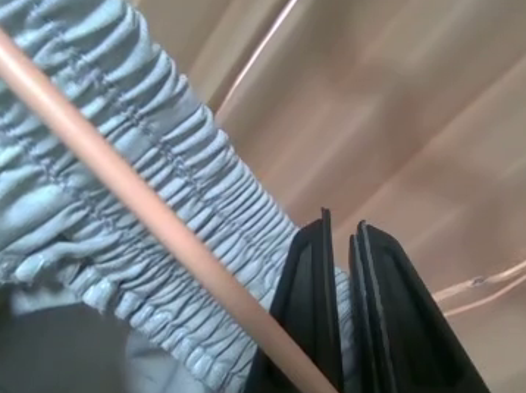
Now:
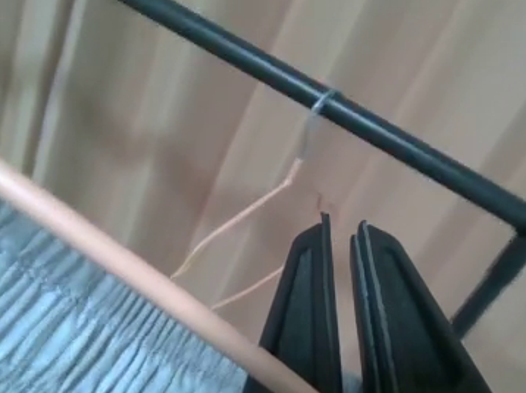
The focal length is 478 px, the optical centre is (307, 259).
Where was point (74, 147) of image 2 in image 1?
[293, 43]
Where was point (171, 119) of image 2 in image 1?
[416, 45]
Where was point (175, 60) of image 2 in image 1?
out of view
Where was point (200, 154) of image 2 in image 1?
[431, 97]
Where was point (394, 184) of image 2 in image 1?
out of view
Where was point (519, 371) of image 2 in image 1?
out of view
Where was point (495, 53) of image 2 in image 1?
out of view
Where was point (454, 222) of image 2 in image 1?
out of view
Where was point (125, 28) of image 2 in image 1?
out of view
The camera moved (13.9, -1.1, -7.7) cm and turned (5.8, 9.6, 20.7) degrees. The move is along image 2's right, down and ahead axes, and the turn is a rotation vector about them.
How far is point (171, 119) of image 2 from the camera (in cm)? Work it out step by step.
In image 1: (416, 45)
Lens distortion: small
Corrected for the turn = (416, 45) rotated by (-5.8, -9.6, -20.7) degrees = (264, 93)
Shift in x = 264 - 171 = 93 px
Pixels from centre = 264 - 307 = -43 px
Depth = (focal length * move right - pixels from centre * move ahead) / shift = (478 * 13.9 - (-43) * (-7.7)) / 93 = (6644.2 - 331.1) / 93 = 6313.1 / 93 = 67.9 cm
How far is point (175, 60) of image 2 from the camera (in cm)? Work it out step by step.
In image 1: out of view, so can't triangulate
Estimated depth ~ 63.0 cm
